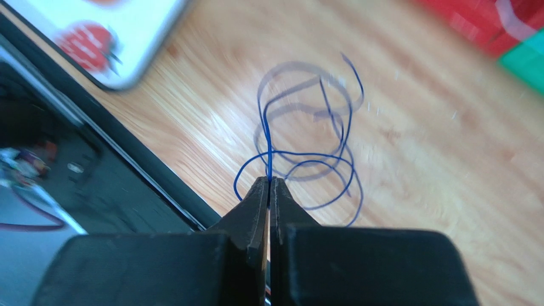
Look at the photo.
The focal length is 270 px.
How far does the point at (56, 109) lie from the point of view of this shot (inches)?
It's roughly 14.3 inches from the lens.
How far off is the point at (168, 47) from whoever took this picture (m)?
It's about 0.323 metres away.
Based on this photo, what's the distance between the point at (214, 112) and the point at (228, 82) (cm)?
About 3.9 centimetres, straight-line.
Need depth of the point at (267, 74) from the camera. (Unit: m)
0.304 metres or so.
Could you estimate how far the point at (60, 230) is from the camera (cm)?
38.2 centimetres or so.
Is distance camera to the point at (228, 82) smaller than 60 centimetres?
yes
